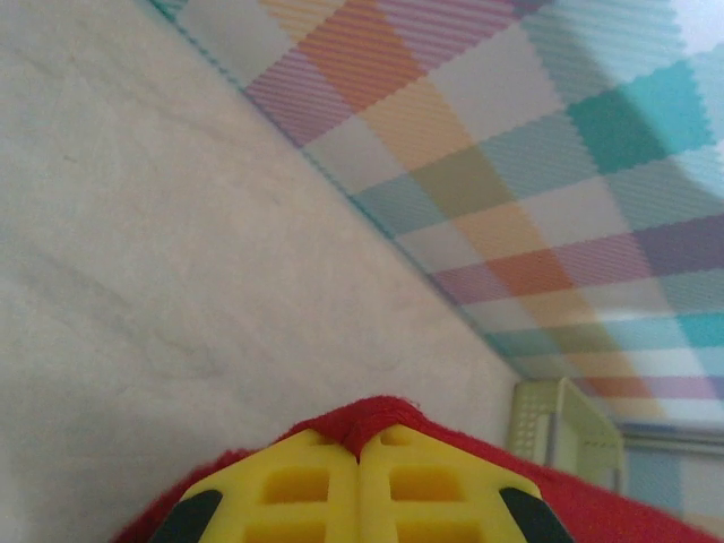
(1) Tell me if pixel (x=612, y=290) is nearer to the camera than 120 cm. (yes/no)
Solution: yes
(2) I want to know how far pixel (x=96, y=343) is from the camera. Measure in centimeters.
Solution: 32.4 cm.
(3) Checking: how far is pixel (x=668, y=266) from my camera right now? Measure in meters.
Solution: Close to 0.493 m.
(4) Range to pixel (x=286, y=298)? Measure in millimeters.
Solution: The camera is 452 mm from pixel (x=286, y=298).
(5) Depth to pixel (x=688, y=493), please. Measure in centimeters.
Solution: Somewhere near 80.0 cm.
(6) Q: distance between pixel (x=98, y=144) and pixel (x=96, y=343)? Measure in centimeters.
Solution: 15.6 cm or so.
